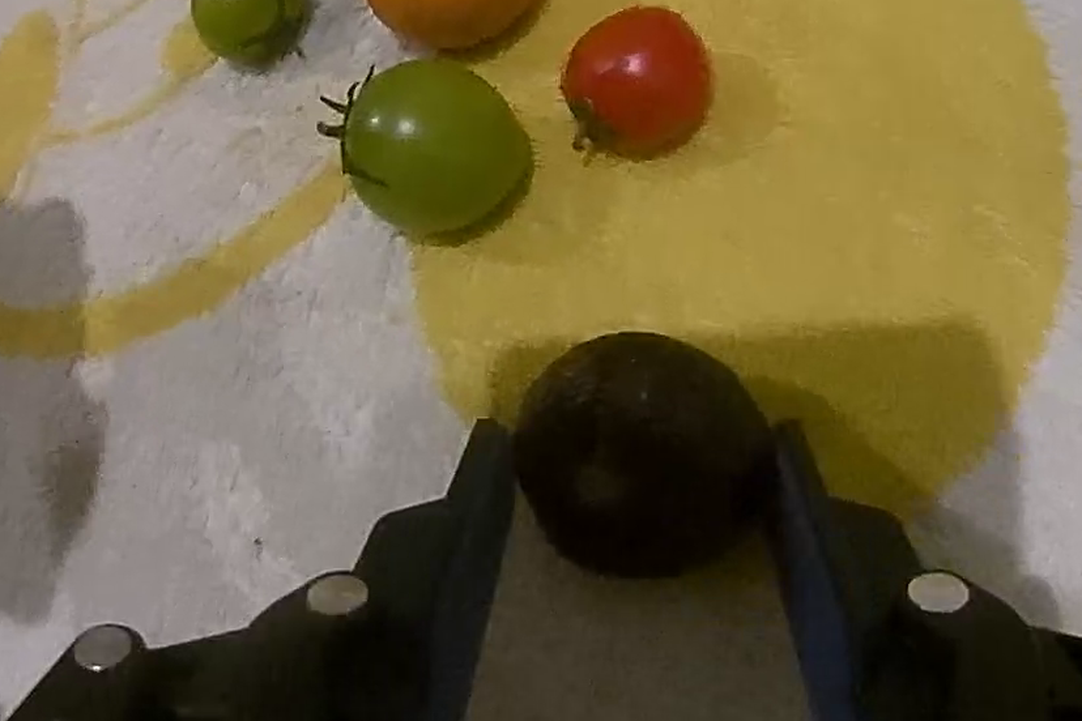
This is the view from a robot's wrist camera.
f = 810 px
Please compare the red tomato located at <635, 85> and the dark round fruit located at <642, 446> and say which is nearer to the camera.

dark round fruit

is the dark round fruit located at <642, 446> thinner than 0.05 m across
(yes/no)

Yes

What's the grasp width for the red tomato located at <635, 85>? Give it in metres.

0.027

